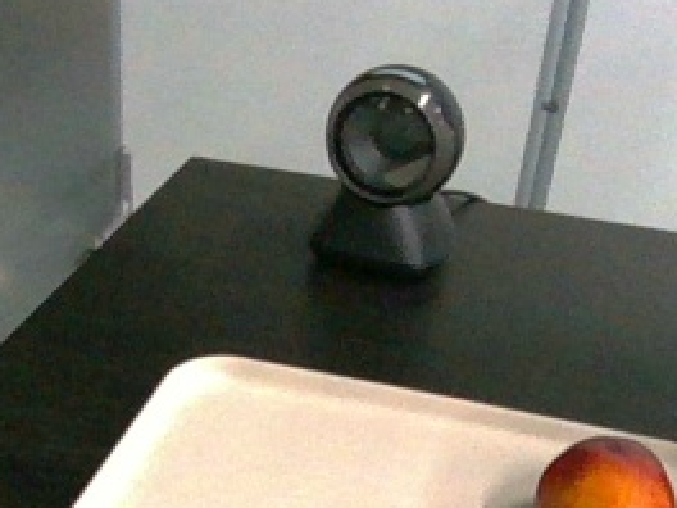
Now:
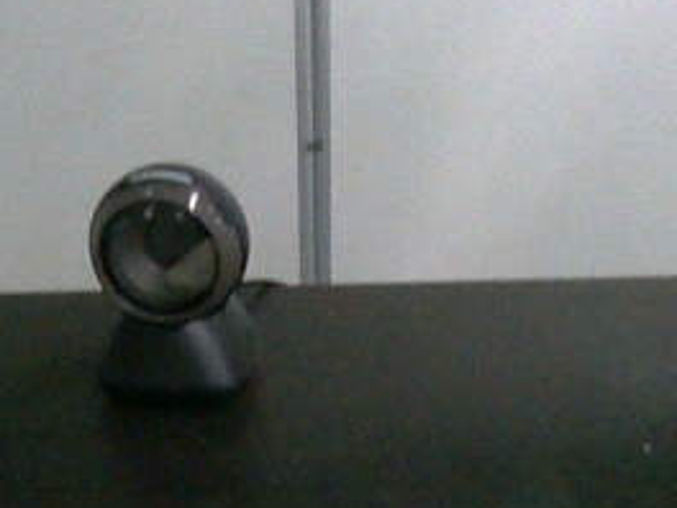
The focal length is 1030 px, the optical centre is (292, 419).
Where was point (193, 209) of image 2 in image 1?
[422, 107]
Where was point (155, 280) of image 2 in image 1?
[375, 166]
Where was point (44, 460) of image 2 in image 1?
[254, 293]
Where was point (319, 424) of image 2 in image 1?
[490, 313]
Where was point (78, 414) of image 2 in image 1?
[288, 265]
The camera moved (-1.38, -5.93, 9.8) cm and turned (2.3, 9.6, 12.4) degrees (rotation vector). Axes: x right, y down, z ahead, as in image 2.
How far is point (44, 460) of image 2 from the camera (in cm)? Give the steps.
Same point in image 1: (254, 293)
Lens distortion: small
With the camera's turn undone = (254, 293) rotated by (-2.3, -9.6, -12.4) degrees = (58, 362)
Parallax in y = 362 - 460 = -98 px
Pixels from centre = 362 - 419 = -57 px
Depth = (focal length * move down - pixels from centre * move ahead) / parallax = (1030 * (-5.93) - (-57) * 9.8) / (-98) = (-6107.9 - (-558.6)) / (-98) = -5549.3 / (-98) = 56.6 cm
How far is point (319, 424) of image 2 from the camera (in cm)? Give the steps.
Same point in image 1: (490, 313)
Lens distortion: small
With the camera's turn undone = (490, 313) rotated by (-2.3, -9.6, -12.4) degrees = (294, 335)
Parallax in y = 335 - 424 = -89 px
Pixels from centre = 335 - 419 = -84 px
Depth = (focal length * move down - pixels from centre * move ahead) / parallax = (1030 * (-5.93) - (-84) * 9.8) / (-89) = (-6107.9 - (-823.2)) / (-89) = -5284.7 / (-89) = 59.4 cm
